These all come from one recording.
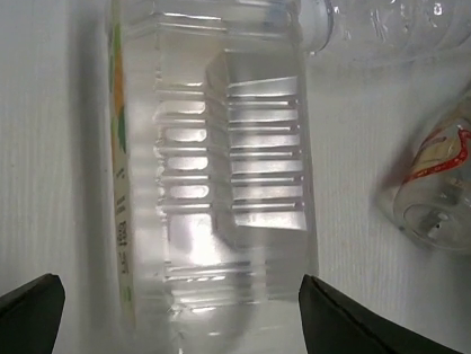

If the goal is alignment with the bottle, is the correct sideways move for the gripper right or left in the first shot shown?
Right.
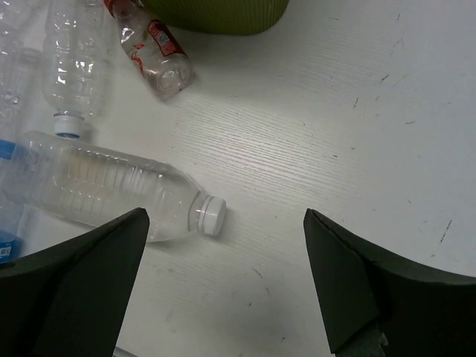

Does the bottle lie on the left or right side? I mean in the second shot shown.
Left.
